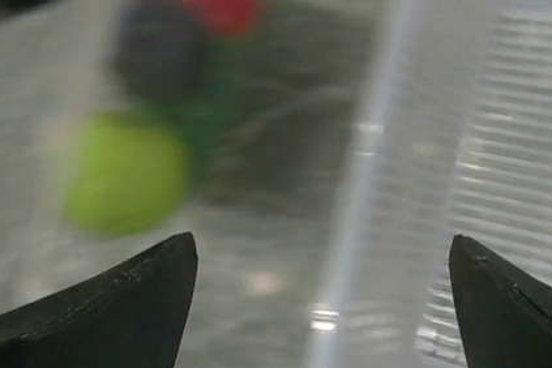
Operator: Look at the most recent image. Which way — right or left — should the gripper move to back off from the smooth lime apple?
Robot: Right.
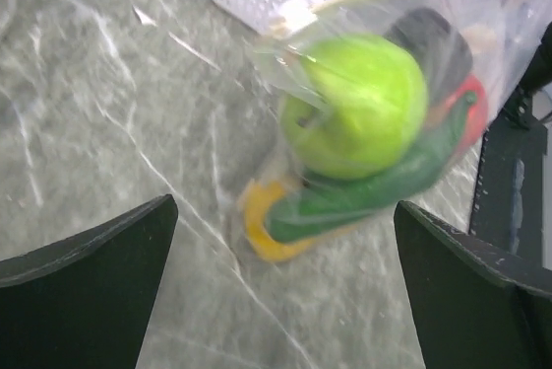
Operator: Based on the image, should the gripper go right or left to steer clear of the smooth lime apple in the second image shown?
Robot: Left.
